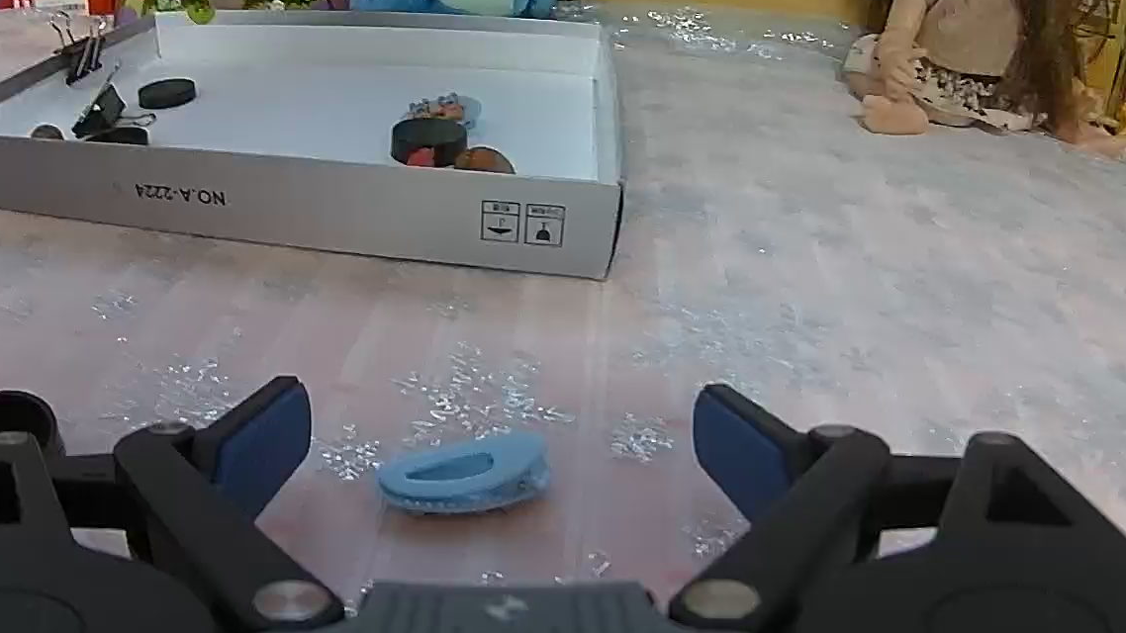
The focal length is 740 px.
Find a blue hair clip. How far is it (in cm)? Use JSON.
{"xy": [493, 472], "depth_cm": 15.6}
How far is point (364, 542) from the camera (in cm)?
14.7
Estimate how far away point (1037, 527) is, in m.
0.057
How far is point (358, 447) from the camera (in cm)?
17.2
